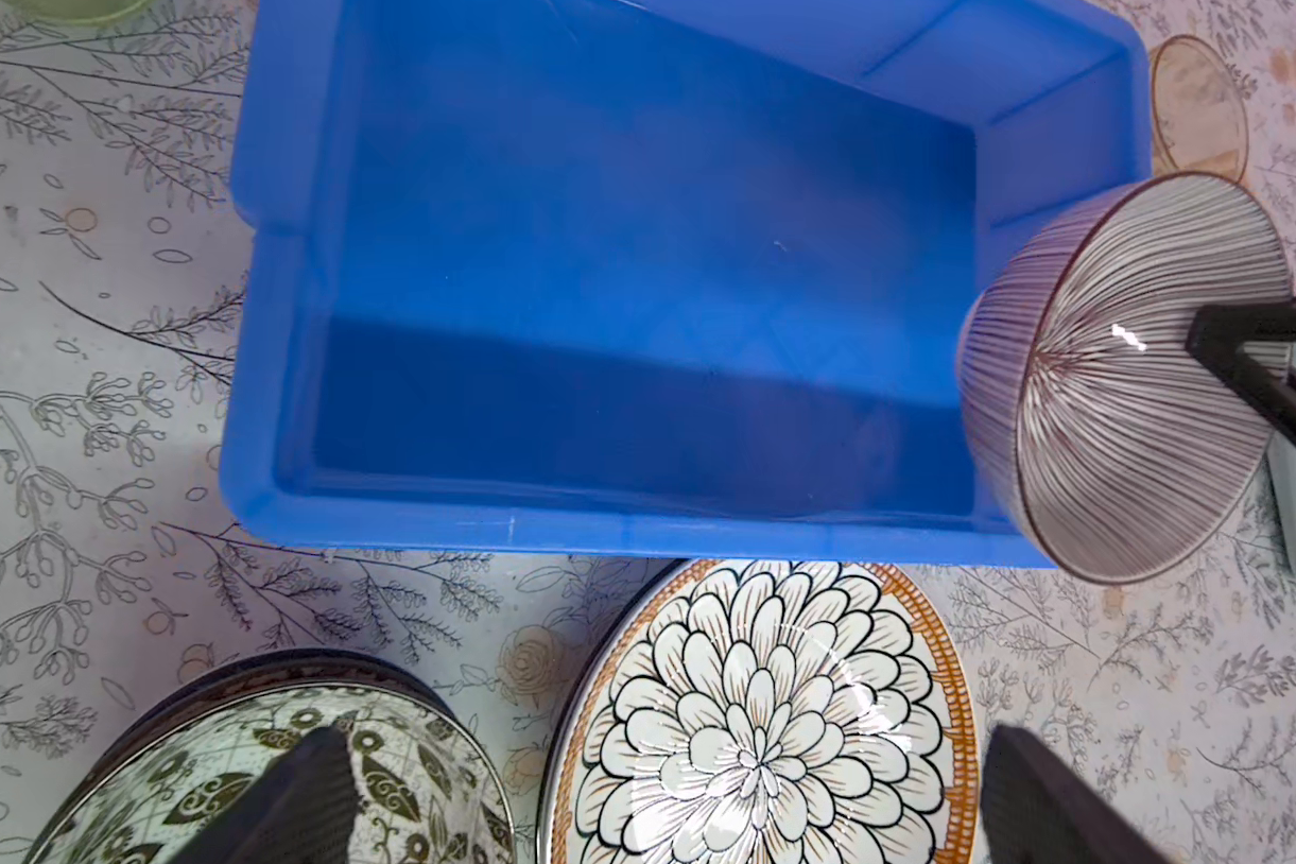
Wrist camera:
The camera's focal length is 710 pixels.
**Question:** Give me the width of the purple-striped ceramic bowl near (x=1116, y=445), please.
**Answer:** Something like 11.1 centimetres.

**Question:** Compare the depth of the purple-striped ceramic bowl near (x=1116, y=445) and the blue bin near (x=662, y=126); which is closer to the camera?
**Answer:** The purple-striped ceramic bowl is in front.

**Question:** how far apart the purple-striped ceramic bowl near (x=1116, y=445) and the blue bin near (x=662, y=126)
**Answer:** roughly 22.6 centimetres

